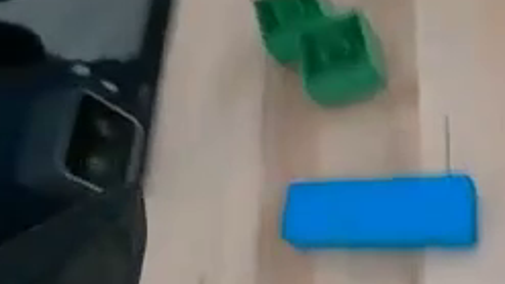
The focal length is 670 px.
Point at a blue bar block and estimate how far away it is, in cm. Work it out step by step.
Position in the image: (411, 211)
Endpoints: (282, 217), (476, 209)
Apparent size = sqrt((476 - 282)^2 + (217 - 209)^2) = 194 px
True size: about 7.6 cm
Depth = focal length * true size / apparent size = 670 * 7.6 / 194 = 26.2 cm
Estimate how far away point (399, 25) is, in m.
0.308
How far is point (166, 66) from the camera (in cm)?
35.9
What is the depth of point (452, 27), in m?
0.295
